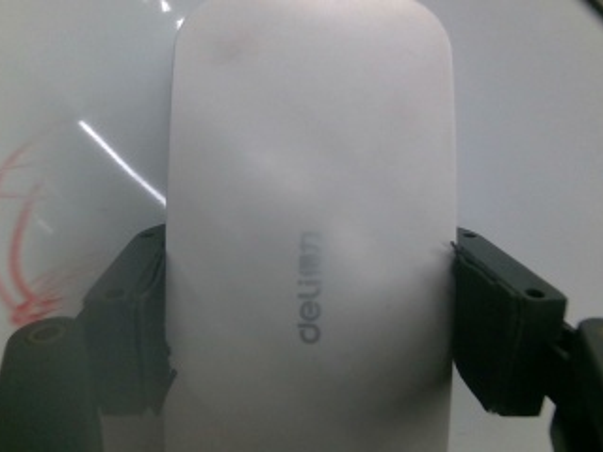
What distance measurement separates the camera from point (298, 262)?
8.3cm

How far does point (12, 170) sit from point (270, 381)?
9.1 centimetres

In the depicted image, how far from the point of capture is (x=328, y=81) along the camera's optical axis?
0.09 metres

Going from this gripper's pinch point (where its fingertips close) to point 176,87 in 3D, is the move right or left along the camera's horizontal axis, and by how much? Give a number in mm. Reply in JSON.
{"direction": "left", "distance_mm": 25}

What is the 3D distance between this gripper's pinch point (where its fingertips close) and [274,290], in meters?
0.03

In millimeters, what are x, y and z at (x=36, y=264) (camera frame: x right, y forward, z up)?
(-74, 108, -11)

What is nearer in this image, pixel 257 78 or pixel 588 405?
pixel 588 405

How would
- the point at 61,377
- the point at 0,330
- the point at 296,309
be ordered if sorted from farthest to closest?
the point at 0,330, the point at 296,309, the point at 61,377

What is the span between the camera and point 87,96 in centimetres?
10.9

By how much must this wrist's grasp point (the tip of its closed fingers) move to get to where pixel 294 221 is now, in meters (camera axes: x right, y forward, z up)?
(0.000, -0.030, 0.007)

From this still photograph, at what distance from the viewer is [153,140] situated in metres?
0.11

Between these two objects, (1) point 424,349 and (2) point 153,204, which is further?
(2) point 153,204

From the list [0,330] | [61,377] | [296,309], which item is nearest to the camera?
[61,377]

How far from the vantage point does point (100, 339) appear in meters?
0.07

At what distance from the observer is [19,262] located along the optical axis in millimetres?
108

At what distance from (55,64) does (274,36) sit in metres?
0.07

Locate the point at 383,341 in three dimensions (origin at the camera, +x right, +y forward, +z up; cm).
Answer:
(1.6, 8.5, -2.4)

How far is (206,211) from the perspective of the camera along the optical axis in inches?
3.23

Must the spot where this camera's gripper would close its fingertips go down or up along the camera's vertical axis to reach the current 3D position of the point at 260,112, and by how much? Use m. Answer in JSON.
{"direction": "up", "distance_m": 0.030}

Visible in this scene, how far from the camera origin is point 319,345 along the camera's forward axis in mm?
83

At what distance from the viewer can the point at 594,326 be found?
0.224ft

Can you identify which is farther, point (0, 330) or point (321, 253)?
point (0, 330)

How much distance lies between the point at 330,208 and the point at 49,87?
0.284ft

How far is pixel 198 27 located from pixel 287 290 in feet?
0.20

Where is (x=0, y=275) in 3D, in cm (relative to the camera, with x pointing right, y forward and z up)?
(-8.4, 10.7, -1.4)

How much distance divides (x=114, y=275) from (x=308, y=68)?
5.7cm

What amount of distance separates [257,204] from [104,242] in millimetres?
55
